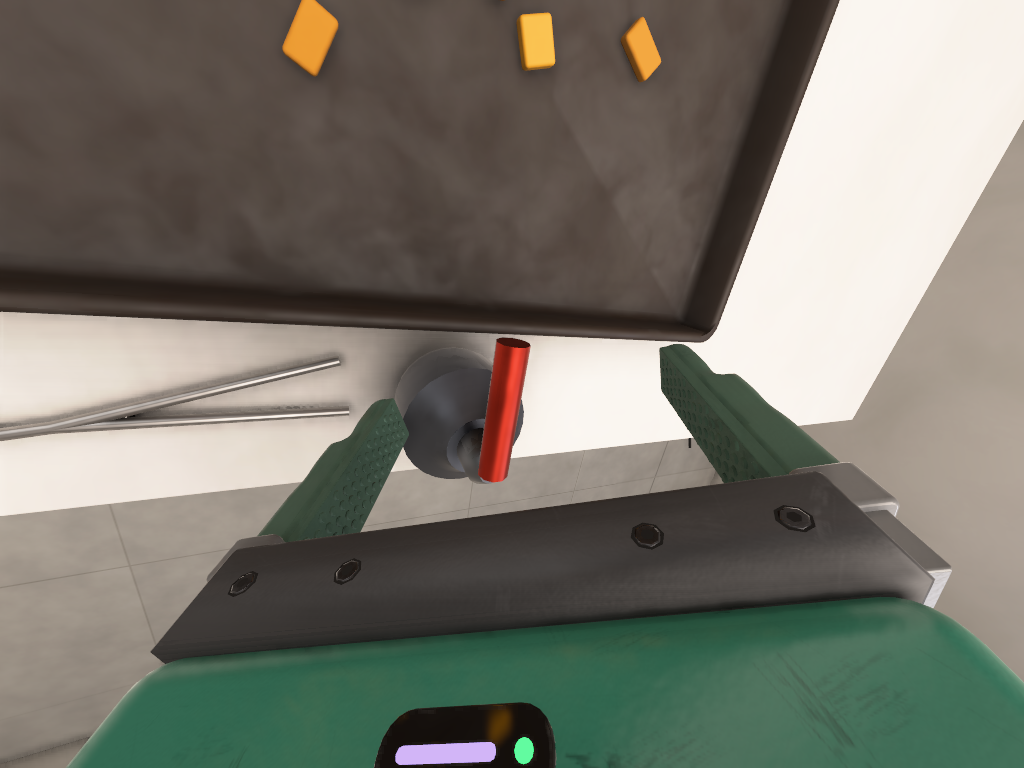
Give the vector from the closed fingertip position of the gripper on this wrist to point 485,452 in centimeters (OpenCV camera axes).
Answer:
(-1.7, 2.5, 0.2)

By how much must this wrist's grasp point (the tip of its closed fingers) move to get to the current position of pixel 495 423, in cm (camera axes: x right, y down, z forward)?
(-1.2, 1.2, -0.5)

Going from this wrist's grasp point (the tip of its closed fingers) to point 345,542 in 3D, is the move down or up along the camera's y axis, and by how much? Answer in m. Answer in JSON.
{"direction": "down", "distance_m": 0.026}

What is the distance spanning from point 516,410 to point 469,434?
1.47 inches

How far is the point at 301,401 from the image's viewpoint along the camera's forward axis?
0.669 ft

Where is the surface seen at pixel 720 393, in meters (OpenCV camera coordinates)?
(0.060, 0.003, 0.103)

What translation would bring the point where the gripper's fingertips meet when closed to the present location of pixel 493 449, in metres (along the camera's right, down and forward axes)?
(-0.013, 0.024, 0.000)

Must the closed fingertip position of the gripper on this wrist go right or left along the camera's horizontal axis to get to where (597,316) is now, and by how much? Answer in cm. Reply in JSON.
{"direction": "right", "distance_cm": 5.4}

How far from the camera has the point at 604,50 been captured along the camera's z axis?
18.8 cm

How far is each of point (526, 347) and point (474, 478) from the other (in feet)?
0.223

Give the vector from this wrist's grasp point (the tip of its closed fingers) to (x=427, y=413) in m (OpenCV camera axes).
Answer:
(-0.048, 0.011, 0.028)

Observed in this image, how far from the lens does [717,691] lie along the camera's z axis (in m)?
0.037

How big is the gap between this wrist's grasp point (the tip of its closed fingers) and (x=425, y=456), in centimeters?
7.2

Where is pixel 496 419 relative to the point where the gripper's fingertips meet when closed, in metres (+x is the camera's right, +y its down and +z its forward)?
(-0.012, 0.010, -0.005)

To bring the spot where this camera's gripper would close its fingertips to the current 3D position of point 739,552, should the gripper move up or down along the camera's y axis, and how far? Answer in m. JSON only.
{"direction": "down", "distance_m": 0.019}

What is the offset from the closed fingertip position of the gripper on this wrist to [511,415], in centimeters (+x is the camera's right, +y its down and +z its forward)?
(-0.5, 0.9, -0.5)

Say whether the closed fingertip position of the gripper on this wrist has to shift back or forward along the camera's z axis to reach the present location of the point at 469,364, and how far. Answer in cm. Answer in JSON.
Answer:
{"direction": "forward", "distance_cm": 3.8}

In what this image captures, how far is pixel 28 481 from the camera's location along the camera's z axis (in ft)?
0.558

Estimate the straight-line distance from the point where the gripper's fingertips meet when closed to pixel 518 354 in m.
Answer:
0.022
